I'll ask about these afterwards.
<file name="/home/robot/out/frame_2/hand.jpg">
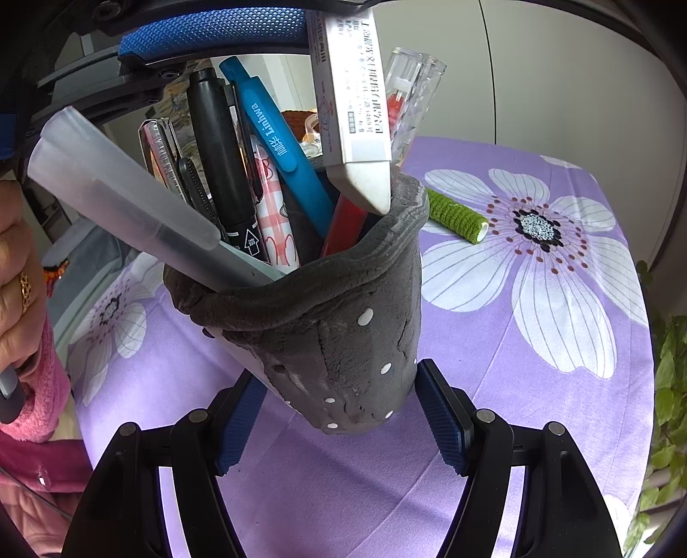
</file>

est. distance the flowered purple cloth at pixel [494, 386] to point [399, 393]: 0.056 m
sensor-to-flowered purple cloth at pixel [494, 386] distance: 0.110 m
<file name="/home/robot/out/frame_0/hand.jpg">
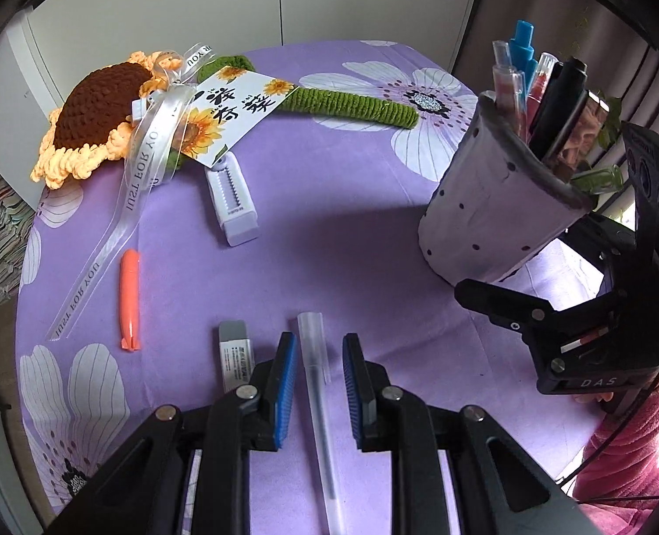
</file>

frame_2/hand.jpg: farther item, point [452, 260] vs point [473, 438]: point [452, 260]
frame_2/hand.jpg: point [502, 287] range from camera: 0.147 m
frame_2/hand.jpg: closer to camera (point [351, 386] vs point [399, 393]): point [351, 386]
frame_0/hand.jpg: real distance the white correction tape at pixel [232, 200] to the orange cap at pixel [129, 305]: 0.093 m
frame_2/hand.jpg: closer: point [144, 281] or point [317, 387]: point [317, 387]
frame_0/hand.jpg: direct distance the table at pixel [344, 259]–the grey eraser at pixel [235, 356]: 0.081 m
